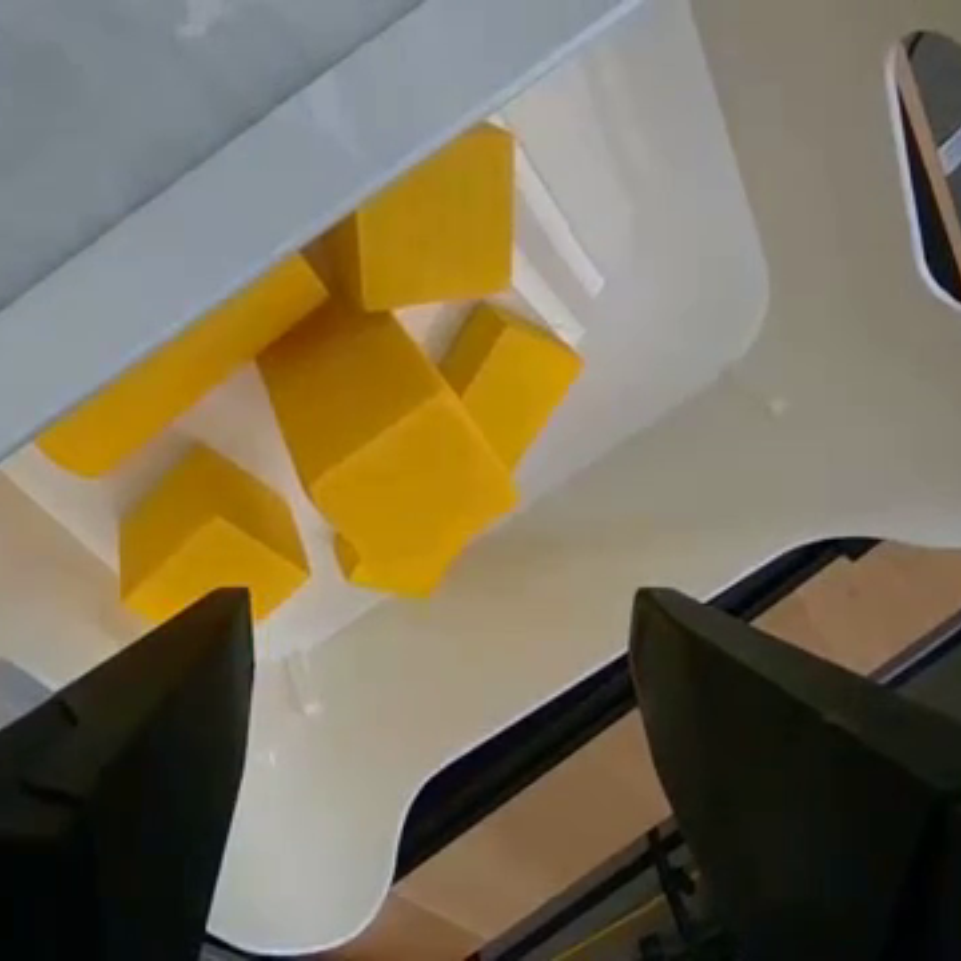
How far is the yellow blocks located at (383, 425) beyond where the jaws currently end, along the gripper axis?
roughly 5.1 centimetres
